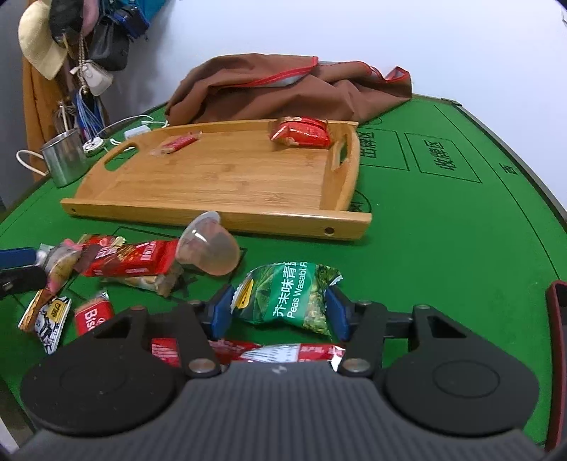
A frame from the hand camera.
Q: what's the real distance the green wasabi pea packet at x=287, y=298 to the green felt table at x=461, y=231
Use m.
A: 0.194 m
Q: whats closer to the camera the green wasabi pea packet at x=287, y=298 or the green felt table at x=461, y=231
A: the green wasabi pea packet
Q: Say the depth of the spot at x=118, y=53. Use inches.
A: 23.8 in
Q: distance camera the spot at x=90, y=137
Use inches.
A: 29.1 in
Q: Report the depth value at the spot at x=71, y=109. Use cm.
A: 67.4 cm
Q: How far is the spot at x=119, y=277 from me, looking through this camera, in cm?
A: 18.0 cm
